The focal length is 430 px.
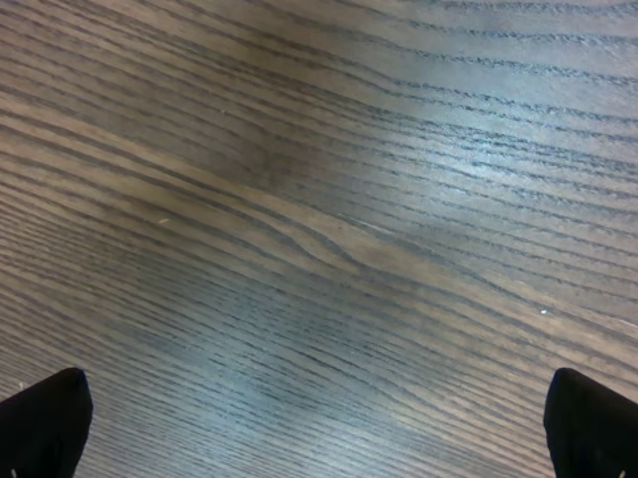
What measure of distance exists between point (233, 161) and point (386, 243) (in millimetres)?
64

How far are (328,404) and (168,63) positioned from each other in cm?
14.4

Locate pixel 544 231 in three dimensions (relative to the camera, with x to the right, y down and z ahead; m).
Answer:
(0.080, -0.003, 0.155)

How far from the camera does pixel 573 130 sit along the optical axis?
14.7cm

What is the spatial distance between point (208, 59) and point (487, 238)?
0.387ft

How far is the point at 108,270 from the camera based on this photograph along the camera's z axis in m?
0.17

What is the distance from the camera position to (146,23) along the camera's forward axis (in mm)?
149

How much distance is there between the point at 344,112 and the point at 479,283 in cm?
8.0

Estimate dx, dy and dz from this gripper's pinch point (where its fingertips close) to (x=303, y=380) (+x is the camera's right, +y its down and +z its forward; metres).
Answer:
(-0.004, 0.024, 0.080)

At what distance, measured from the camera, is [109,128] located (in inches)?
6.22

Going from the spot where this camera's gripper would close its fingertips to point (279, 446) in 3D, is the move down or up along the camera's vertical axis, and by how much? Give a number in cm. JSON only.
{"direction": "down", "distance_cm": 5.5}

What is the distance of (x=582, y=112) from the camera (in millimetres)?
145

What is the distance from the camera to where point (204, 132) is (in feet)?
0.51

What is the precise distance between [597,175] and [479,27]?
2.56 inches

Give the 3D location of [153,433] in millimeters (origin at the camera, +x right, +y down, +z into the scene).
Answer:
(-72, 85, 186)

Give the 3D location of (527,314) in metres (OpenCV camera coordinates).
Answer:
(0.078, 0.028, 0.162)

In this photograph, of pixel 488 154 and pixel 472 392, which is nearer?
pixel 488 154

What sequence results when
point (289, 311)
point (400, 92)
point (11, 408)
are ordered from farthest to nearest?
point (289, 311) > point (400, 92) > point (11, 408)

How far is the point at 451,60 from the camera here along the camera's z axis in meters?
0.14

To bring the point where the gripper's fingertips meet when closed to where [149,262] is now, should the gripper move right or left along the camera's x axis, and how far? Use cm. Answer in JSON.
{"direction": "left", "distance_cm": 6.4}

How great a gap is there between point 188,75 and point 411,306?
11.7 centimetres

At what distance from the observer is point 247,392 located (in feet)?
0.58

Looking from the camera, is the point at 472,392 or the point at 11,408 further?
the point at 472,392

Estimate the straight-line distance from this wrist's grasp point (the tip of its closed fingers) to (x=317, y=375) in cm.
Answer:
8.1

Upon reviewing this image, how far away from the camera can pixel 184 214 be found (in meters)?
0.16

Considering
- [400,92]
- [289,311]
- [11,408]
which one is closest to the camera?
[11,408]
